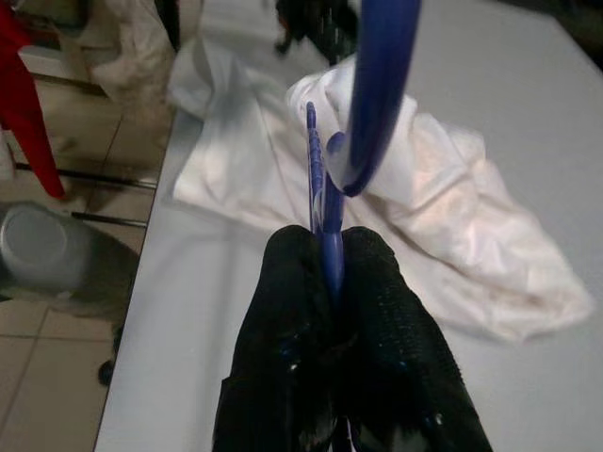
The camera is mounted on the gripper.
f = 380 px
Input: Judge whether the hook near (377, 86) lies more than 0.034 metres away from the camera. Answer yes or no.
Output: Yes.
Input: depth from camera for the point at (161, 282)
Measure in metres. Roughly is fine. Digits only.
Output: 0.25
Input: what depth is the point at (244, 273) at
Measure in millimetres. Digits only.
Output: 269
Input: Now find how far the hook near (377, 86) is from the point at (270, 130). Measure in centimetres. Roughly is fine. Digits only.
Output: 30
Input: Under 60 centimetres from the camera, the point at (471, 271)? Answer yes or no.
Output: Yes.
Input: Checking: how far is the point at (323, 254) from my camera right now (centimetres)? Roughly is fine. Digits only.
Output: 8
